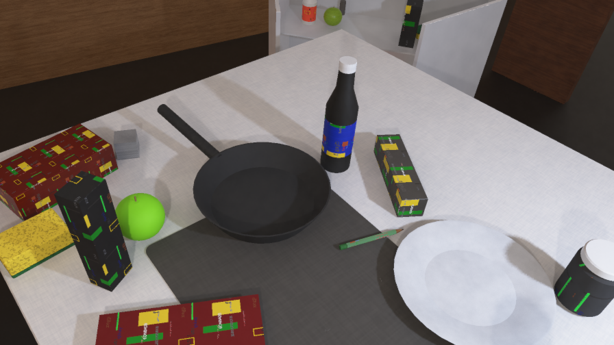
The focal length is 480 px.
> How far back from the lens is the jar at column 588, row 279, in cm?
68.1 cm.
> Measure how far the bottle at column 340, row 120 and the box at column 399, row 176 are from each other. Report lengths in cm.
15.1 cm.
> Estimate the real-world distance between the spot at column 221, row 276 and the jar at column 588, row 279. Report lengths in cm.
53.9 cm.
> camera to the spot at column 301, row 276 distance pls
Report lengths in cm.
75.1 cm.
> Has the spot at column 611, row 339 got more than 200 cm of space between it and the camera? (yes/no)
No.
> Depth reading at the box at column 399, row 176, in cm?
87.6 cm.
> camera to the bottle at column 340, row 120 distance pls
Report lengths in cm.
85.4 cm.
